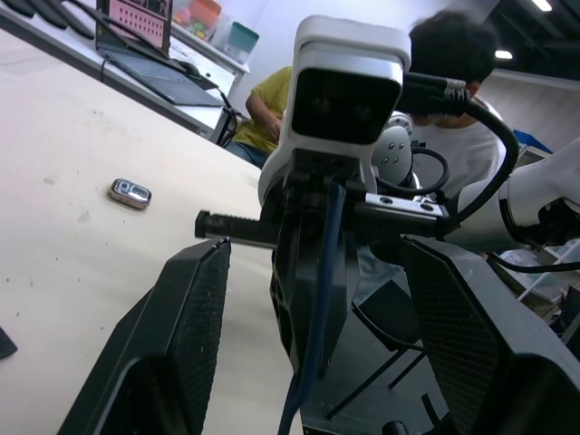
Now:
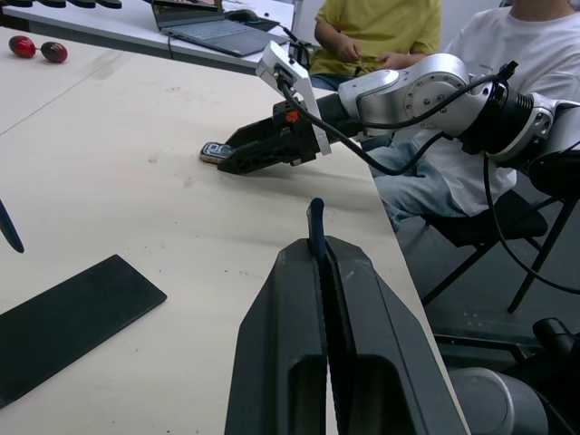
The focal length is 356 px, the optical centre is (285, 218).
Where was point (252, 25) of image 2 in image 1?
[192, 79]
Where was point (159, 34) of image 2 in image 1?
[94, 53]
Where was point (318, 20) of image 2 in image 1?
[253, 92]
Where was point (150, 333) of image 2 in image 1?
out of view
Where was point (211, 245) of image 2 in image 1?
[93, 293]
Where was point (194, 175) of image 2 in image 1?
[94, 210]
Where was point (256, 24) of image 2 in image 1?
[196, 80]
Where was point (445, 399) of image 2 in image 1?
on the gripper
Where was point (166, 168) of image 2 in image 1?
[63, 193]
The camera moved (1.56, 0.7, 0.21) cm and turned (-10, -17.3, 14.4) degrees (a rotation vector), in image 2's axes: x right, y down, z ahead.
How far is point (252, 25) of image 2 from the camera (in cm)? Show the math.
In image 1: (192, 79)
Lens distortion: small
With the camera's turn undone = (192, 79) rotated by (10, 17.3, -14.4) degrees = (257, 27)
Shift in x = 257 − 252 = 5 px, too small to triangulate
Estimated depth ≈ 103.0 cm
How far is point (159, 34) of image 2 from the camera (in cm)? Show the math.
In image 1: (94, 53)
Lens distortion: small
With the camera's turn undone = (94, 53) rotated by (10, 17.3, -14.4) degrees = (166, 37)
Shift in x = 166 − 159 = 7 px, too small to triangulate
Estimated depth ≈ 87.0 cm
